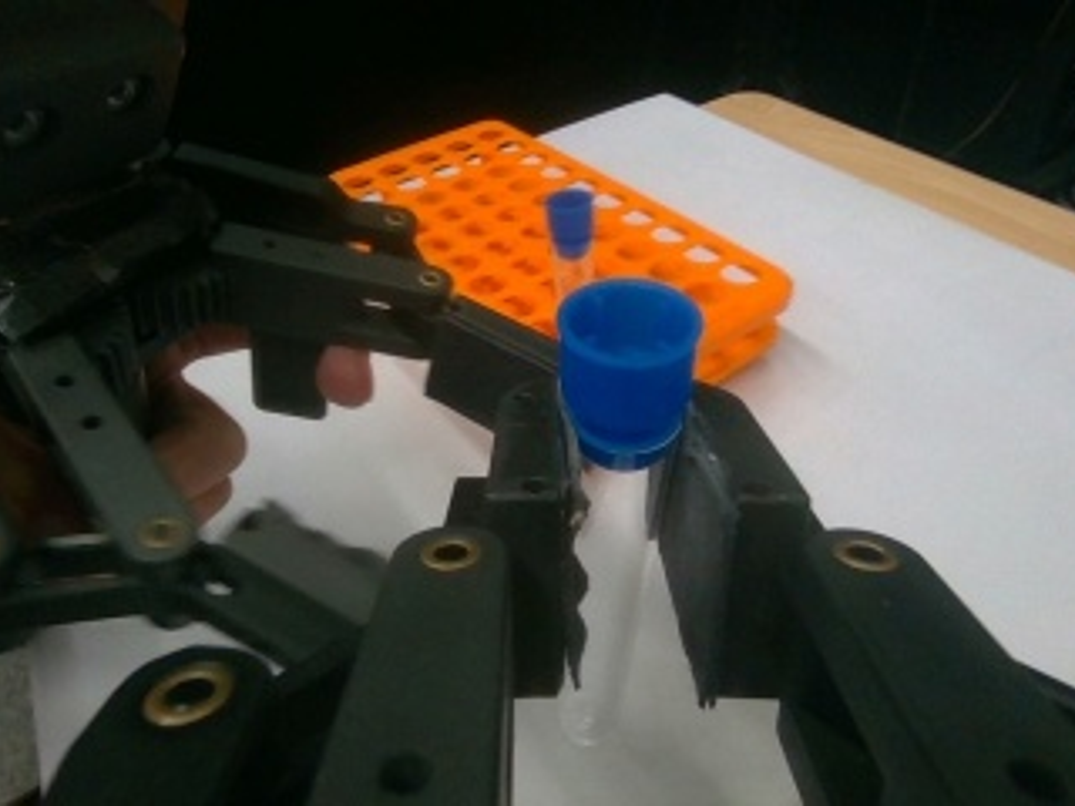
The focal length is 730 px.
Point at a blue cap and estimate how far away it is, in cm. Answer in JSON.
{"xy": [629, 320], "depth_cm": 7.3}
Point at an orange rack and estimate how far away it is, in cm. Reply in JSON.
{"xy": [478, 176], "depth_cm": 40.7}
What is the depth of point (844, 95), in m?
1.441
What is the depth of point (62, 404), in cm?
11.4
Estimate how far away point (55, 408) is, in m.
0.112
